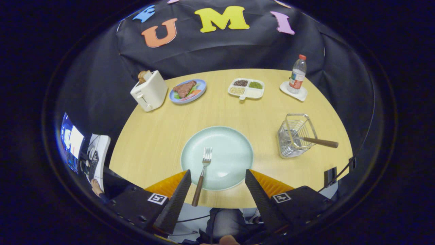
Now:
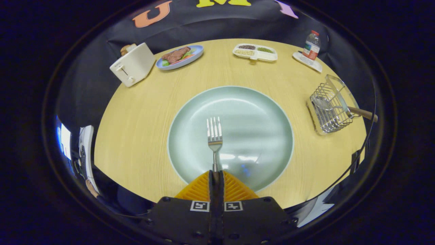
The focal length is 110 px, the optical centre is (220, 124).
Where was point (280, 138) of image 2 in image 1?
[245, 162]
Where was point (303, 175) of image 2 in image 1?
hidden
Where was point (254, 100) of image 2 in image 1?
[234, 136]
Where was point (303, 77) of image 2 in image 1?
[283, 111]
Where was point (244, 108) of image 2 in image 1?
[227, 141]
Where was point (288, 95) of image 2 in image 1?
[262, 130]
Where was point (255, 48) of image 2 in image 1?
[247, 83]
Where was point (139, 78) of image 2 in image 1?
[155, 106]
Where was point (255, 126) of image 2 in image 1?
[232, 153]
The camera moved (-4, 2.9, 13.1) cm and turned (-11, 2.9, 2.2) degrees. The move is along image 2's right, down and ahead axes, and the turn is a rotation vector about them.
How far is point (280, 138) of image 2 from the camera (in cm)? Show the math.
Match in image 1: (245, 162)
Lens distortion: too large to triangulate
Depth ≈ 16.4 cm
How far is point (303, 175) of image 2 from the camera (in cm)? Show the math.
Match in image 1: hidden, so can't triangulate
Depth ≈ 13.5 cm
